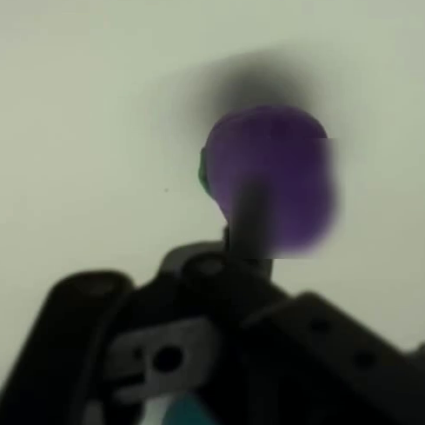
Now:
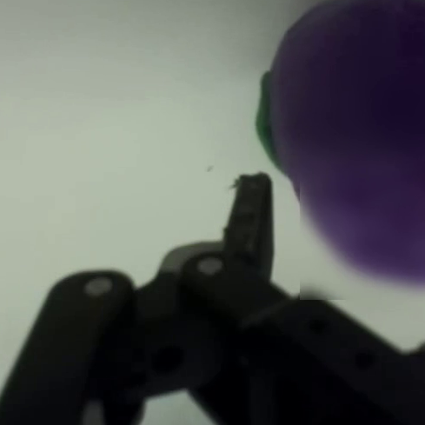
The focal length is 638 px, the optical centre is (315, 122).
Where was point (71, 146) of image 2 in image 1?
[78, 183]
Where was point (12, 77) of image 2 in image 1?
[44, 147]
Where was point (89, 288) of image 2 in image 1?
on the gripper
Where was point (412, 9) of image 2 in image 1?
[270, 127]
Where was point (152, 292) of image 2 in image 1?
on the gripper
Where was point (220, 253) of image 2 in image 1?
on the gripper
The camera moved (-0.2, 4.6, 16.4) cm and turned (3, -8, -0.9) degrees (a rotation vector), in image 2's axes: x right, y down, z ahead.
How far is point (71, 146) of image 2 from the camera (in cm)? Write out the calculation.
Same point in image 1: (78, 183)
Lens distortion: small
Without the rotation = (78, 183) rotated by (-3, 8, 0.9) degrees = (173, 211)
Shift in x = 173 − 71 = 102 px
Pixels from centre = 173 − 315 = -142 px
Depth = (focal length × move right − pixels from centre × move ahead) / shift = (638 × (-0.2) − (-142) × 16.4) / 102 = (-127.6 − (-2328.8)) / 102 = 2201.2 / 102 = 21.6 cm
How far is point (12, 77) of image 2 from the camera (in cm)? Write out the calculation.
Same point in image 1: (44, 147)
Lens distortion: small
Without the rotation = (44, 147) rotated by (-3, 8, 0.9) degrees = (143, 175)
Shift in x = 143 − 12 = 131 px
Pixels from centre = 143 − 315 = -172 px
Depth = (focal length × move right − pixels from centre × move ahead) / shift = (638 × (-0.2) − (-172) × 16.4) / 131 = (-127.6 − (-2820.8)) / 131 = 2693.2 / 131 = 20.6 cm
